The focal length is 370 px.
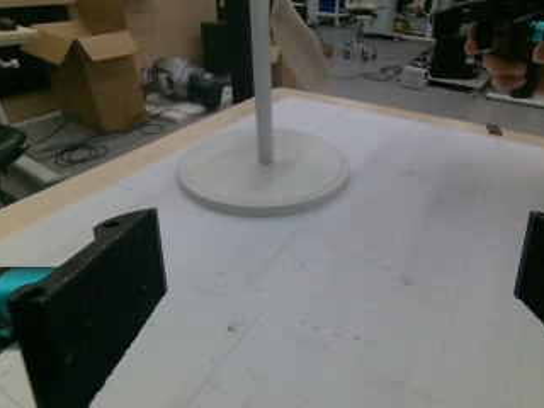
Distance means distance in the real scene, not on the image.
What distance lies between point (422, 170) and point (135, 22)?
2.677 m

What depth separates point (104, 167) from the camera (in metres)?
0.486

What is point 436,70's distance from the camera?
295.8 centimetres

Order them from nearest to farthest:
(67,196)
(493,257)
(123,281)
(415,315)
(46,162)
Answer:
(123,281), (415,315), (493,257), (67,196), (46,162)

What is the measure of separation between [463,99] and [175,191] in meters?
2.977

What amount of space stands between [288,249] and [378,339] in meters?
0.117

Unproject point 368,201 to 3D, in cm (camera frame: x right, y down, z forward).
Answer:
(10.8, -0.3, 40.7)

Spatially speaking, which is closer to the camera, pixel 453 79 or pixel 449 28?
pixel 449 28

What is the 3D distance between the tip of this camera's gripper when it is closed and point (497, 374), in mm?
202

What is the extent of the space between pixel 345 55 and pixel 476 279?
403.7 cm

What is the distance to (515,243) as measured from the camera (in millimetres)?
340

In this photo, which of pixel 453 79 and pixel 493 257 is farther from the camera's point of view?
pixel 453 79

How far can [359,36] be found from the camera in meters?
3.981

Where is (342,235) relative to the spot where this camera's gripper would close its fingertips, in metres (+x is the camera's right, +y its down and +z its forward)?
(0.050, 0.023, 0.243)

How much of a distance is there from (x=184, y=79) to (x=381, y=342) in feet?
8.346

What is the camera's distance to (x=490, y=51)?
13.66 inches

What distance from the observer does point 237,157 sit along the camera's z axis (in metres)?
0.477

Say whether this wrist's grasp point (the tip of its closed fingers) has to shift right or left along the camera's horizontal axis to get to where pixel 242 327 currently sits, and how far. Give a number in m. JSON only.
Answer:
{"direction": "left", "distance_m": 0.040}

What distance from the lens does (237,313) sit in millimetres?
280

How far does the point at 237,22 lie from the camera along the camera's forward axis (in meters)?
1.526

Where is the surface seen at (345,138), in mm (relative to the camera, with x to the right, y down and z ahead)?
(113, -99, 555)

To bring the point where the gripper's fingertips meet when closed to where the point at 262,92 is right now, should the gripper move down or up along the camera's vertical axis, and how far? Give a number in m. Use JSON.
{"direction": "up", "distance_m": 0.130}

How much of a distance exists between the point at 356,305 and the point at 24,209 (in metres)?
0.355

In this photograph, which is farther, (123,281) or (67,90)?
(67,90)

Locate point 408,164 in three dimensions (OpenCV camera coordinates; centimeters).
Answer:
(18.5, -5.4, 48.4)

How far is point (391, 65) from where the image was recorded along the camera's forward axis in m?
3.687

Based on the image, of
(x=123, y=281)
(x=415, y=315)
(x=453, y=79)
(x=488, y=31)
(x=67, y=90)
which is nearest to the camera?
(x=123, y=281)
